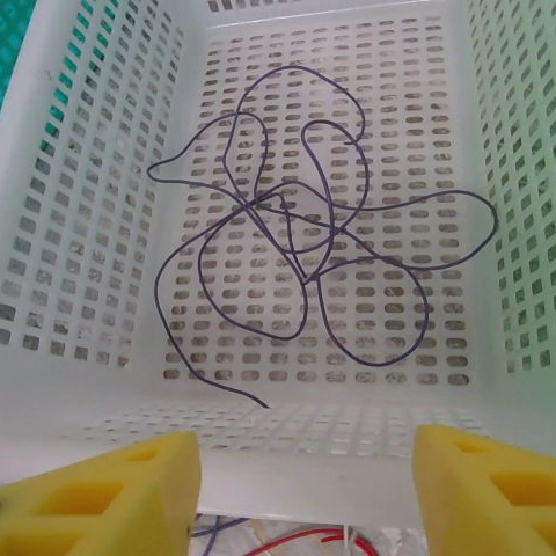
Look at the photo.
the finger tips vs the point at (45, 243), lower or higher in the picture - lower
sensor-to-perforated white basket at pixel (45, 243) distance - 21.4 centimeters
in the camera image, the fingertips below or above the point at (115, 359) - below
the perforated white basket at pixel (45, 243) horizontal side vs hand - left
